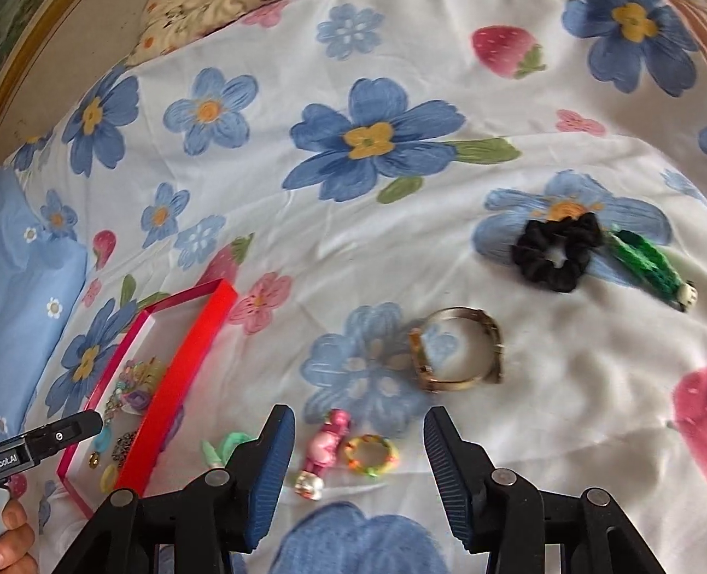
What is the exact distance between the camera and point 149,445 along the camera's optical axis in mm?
224

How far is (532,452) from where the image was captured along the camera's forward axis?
138 millimetres

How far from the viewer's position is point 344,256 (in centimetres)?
31.6

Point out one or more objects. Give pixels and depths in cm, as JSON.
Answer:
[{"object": "scrunchie", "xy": [556, 258], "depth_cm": 20.6}, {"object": "sheet", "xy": [294, 258], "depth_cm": 35.1}]

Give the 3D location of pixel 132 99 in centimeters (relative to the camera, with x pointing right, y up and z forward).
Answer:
(-41.8, 37.5, 47.0)

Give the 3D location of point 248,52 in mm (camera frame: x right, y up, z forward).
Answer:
(-176, 406, 453)

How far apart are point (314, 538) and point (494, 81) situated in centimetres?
59.3

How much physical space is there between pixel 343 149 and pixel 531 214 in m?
0.328

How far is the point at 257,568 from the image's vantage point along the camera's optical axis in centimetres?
13.1

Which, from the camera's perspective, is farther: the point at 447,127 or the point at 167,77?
the point at 167,77

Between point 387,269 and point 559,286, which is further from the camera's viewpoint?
point 387,269

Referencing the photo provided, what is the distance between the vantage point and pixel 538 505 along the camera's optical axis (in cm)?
5.7

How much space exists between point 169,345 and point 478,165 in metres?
0.424

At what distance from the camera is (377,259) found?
293 millimetres

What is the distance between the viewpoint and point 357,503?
15.0cm

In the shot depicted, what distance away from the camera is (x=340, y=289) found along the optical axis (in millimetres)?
288

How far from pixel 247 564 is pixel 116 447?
24.3cm

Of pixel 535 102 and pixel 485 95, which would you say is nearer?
pixel 535 102
